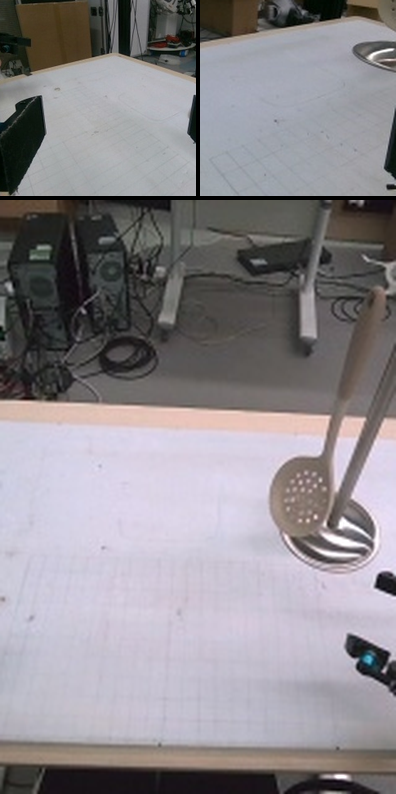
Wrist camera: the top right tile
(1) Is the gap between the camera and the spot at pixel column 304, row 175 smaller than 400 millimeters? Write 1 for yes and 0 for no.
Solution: 1
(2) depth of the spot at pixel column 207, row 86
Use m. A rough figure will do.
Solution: 0.39 meters, roughly.
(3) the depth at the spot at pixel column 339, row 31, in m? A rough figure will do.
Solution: 0.69 meters from the camera.
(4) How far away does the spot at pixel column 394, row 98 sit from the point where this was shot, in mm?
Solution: That's 438 millimeters.
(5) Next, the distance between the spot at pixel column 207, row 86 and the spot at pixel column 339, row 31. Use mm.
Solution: Approximately 387 millimeters.
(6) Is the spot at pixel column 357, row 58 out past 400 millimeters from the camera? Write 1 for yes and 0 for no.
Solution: 1
